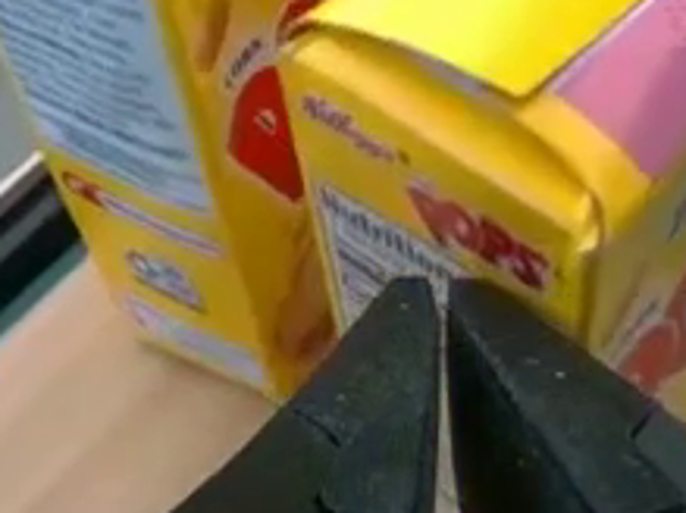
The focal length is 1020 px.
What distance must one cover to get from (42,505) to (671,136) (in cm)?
15.7

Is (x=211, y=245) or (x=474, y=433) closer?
(x=474, y=433)

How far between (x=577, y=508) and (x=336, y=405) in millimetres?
20

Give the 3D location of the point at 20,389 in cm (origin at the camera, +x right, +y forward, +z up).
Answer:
(-7.0, 22.4, -2.8)

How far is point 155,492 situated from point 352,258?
9.5 cm

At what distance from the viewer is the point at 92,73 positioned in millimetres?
146

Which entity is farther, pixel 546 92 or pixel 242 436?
pixel 242 436

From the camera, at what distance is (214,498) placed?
64 mm

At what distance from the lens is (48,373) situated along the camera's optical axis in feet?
0.738

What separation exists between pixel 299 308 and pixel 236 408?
0.103ft

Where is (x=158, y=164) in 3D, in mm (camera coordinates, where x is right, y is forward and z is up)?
(-29, 157, 15)

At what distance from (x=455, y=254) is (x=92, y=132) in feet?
0.239

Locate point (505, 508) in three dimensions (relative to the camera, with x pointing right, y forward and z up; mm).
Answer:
(13, 81, -19)

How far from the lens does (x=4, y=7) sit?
0.470 ft

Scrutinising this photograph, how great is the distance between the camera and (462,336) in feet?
0.302

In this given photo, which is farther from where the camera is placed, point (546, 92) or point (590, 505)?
point (546, 92)

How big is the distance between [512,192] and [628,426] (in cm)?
2.9

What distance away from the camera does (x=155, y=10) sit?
0.424 ft

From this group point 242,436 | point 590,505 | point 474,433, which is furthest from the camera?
point 242,436

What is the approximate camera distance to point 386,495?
0.064m

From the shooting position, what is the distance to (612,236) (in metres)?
0.093

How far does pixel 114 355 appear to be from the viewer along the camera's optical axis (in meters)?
0.226

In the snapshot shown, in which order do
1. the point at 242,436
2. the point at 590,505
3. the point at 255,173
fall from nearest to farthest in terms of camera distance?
the point at 590,505 → the point at 255,173 → the point at 242,436
